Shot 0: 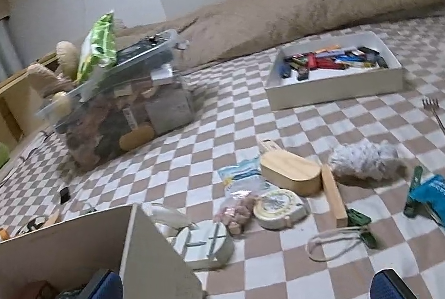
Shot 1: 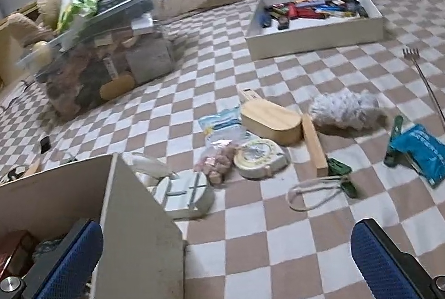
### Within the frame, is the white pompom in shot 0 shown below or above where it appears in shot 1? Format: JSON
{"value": "below"}

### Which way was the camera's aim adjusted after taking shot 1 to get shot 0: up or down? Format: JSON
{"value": "up"}

